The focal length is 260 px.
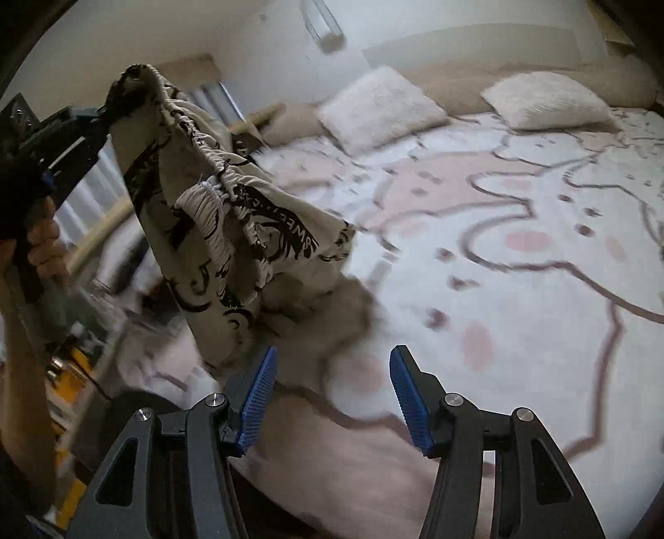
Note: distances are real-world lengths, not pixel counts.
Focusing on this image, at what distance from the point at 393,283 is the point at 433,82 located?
3.217 ft

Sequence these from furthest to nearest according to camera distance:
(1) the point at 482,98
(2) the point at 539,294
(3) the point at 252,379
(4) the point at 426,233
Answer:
(1) the point at 482,98 → (4) the point at 426,233 → (2) the point at 539,294 → (3) the point at 252,379

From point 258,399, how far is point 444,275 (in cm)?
25.5

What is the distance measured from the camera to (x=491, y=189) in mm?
361

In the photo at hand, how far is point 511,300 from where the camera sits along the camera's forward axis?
0.212m

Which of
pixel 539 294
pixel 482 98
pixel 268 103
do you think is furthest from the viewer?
pixel 268 103

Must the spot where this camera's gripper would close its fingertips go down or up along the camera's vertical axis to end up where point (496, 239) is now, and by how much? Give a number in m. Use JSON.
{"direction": "up", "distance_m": 0.094}

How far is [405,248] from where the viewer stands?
346mm

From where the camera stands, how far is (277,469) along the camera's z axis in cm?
19.7

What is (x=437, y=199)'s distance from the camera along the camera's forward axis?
40.9 centimetres

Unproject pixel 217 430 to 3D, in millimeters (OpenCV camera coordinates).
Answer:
(-36, 45, 63)

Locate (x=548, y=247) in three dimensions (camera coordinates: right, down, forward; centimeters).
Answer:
(25.8, -4.4, 22.6)

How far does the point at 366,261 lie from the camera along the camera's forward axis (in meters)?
0.366

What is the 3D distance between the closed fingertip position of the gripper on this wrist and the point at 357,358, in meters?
0.129

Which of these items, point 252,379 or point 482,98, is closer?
point 252,379

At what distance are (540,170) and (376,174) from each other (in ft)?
1.325

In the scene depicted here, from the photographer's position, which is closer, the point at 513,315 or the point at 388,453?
the point at 388,453

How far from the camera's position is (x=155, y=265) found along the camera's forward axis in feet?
1.244

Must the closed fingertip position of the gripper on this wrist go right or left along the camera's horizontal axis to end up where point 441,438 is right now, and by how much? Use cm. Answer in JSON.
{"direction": "right", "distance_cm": 3.1}

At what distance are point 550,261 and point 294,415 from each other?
1.077 feet

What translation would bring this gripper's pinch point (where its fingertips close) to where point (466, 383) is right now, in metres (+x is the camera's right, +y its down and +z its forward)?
(0.109, 0.046, 0.052)

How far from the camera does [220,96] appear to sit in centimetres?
116.1

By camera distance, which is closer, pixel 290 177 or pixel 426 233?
pixel 426 233

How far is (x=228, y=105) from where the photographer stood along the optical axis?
122.8cm

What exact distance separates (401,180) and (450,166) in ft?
0.390

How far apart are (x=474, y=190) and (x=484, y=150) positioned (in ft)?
0.710

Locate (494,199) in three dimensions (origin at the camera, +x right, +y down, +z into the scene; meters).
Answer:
(0.258, -0.137, 0.338)
